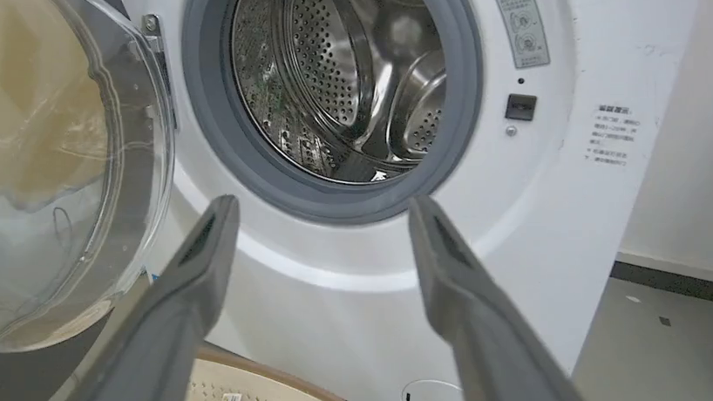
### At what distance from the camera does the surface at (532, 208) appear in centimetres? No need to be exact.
39

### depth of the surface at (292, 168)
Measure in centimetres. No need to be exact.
58

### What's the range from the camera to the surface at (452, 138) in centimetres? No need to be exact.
40

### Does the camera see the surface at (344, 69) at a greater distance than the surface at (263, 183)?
yes

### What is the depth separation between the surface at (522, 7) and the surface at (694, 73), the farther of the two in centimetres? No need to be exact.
39

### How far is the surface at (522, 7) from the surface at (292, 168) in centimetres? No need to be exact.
34

